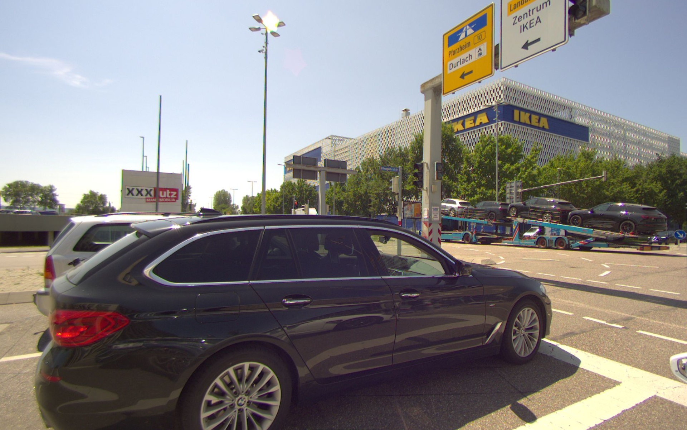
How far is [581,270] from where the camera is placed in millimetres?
10580

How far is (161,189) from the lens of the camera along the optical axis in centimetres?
3353

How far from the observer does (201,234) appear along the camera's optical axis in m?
2.25

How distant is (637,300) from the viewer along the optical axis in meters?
6.50

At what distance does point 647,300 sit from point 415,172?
644 cm

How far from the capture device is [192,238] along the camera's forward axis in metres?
2.24

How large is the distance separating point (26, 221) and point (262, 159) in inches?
817

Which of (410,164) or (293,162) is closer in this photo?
(293,162)

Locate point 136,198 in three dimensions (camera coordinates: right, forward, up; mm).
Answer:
(-19457, 32638, 1686)

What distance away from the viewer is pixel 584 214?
2131cm

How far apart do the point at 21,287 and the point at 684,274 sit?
618 inches

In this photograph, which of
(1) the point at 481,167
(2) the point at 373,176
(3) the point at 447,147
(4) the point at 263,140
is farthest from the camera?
(2) the point at 373,176

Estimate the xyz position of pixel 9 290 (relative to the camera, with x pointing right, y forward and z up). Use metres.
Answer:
(-5.68, 5.95, -1.18)

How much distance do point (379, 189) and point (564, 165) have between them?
31.6m

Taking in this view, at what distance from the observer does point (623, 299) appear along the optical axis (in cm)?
662

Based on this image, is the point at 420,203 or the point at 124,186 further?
the point at 124,186

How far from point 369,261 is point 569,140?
92.0m

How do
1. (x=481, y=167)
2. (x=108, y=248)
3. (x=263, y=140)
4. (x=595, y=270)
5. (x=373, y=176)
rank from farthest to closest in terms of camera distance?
(x=373, y=176), (x=481, y=167), (x=263, y=140), (x=595, y=270), (x=108, y=248)

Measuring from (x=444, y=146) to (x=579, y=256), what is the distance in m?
49.5

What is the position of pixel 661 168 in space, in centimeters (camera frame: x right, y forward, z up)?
(5929, 6637, 879)

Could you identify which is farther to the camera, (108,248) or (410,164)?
(410,164)

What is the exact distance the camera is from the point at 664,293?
7259mm

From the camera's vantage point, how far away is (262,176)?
913 inches
